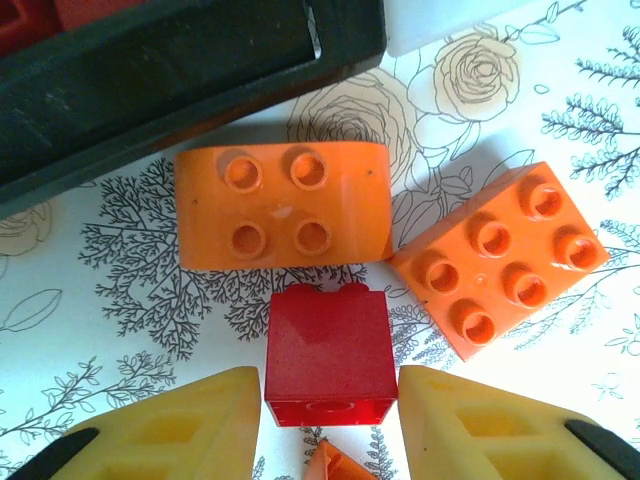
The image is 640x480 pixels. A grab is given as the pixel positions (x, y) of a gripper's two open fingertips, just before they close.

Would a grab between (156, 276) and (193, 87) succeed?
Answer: No

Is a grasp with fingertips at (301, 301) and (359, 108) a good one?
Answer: Yes

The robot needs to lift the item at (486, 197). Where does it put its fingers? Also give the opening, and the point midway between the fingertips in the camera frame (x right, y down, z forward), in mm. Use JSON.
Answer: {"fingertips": [[305, 112], [498, 342]], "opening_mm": 88, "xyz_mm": [24, -3, 113]}

